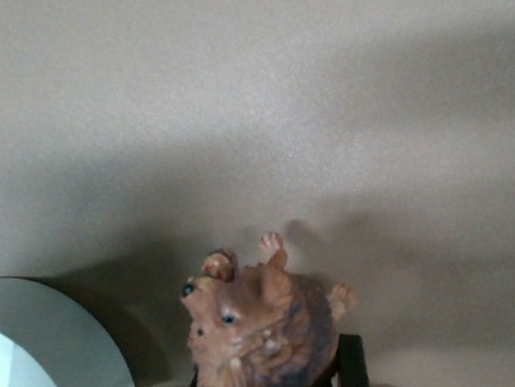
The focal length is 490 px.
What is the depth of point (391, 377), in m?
0.198
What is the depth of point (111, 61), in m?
0.198
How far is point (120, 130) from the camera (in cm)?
20.3
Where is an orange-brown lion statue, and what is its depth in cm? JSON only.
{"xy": [262, 332], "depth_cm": 11.0}
